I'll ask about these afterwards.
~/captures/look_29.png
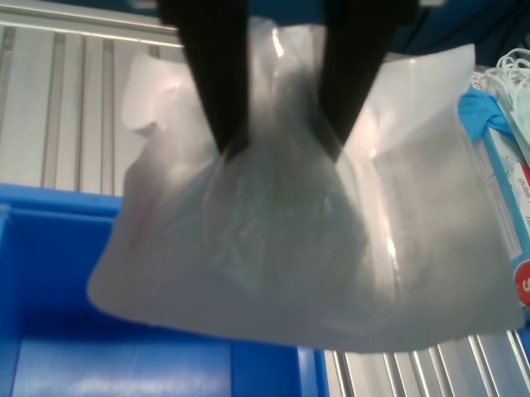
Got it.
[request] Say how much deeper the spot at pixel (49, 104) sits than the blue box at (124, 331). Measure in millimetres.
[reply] about 78 mm
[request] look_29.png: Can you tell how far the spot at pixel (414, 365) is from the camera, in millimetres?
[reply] about 376 mm
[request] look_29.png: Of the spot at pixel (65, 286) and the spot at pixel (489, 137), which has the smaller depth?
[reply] the spot at pixel (65, 286)
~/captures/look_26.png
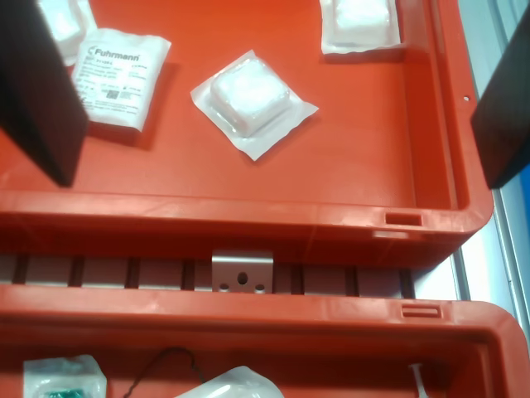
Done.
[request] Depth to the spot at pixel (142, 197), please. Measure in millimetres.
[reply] about 303 mm
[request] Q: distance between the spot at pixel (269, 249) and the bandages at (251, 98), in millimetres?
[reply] about 130 mm
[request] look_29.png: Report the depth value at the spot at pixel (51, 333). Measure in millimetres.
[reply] about 308 mm
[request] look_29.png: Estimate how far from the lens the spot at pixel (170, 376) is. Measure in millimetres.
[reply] about 316 mm
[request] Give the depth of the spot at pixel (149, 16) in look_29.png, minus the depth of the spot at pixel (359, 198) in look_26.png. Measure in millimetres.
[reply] 90 mm
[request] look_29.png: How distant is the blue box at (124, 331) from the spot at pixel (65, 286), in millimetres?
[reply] about 59 mm
